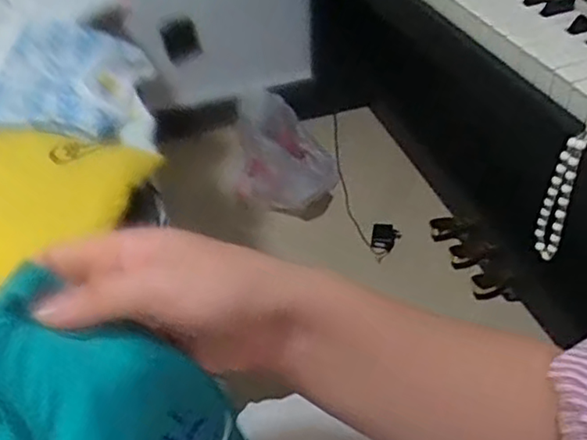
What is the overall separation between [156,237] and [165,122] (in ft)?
4.918

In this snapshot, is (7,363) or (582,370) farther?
(582,370)

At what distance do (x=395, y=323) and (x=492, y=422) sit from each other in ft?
0.275

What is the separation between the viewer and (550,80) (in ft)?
1.801

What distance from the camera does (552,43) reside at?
57.6cm

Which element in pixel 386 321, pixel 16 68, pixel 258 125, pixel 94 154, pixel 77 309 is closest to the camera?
pixel 77 309

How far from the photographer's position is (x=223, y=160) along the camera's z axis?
1831 mm

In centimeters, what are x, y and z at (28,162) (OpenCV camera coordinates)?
(-28.1, -6.1, 63.7)

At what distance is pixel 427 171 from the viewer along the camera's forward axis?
4.665 feet

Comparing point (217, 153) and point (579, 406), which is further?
point (217, 153)

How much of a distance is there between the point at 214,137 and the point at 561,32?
1.267m

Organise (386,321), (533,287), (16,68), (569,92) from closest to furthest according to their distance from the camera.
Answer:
(386,321) < (569,92) < (16,68) < (533,287)

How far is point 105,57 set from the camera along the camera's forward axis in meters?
0.905

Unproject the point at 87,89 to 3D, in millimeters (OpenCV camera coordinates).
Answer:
(-282, -179, 827)

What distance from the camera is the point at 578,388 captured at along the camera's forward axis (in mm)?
375

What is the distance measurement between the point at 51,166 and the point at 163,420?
430 mm

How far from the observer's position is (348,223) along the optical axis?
4.615 feet

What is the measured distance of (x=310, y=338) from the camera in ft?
1.090

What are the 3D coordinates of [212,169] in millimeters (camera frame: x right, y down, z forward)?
(-244, -153, 1872)

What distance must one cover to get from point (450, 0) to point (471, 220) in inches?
30.18

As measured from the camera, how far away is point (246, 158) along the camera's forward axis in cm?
147.9

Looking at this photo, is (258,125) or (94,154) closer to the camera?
(94,154)

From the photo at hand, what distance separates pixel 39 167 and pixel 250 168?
2.818 feet
